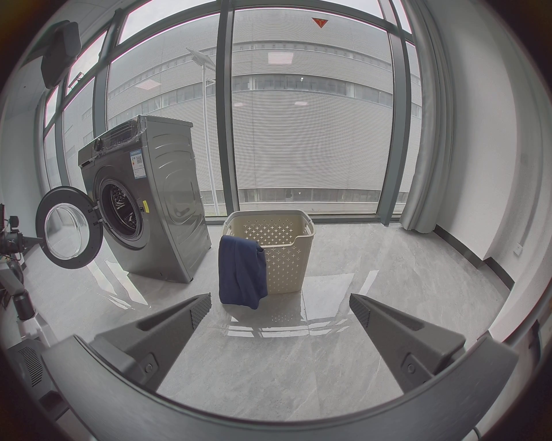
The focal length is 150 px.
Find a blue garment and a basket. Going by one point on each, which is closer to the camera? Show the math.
Blue garment: at (242, 262), depth: about 52.5 cm
Basket: at (284, 233), depth: about 81.2 cm
Comparison: 52.5 < 81.2
Closer: blue garment
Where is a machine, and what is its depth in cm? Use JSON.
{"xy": [142, 201], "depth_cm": 48.7}
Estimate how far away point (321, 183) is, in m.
1.30
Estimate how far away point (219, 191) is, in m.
1.29
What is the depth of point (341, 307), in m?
0.62
